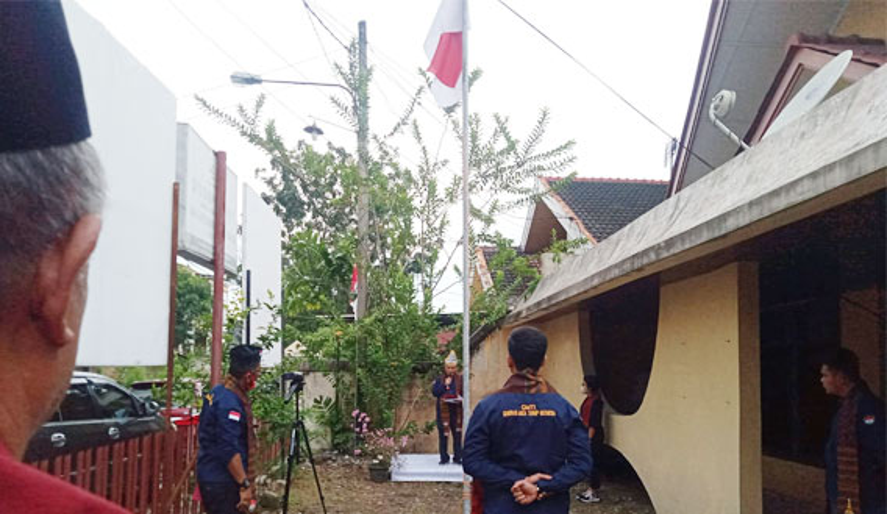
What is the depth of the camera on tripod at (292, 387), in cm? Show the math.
Endpoints: (289, 371), (289, 401)
Actual size ≈ 27.4 cm
Size in pixels = 401 - 371 = 30 px
Focal length ≈ 680 px
Distance = focal length * actual size / size in pixels = 680 * 27.4 / 30 = 621.1 cm
